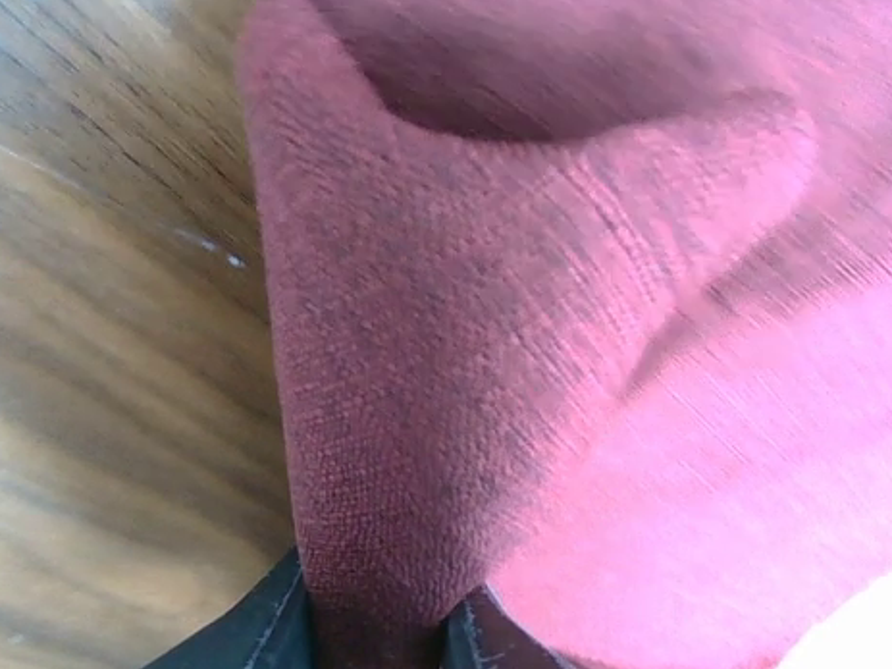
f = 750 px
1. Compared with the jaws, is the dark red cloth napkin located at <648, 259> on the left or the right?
My answer: right.
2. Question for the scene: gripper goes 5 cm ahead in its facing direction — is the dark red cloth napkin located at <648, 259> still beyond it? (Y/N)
N
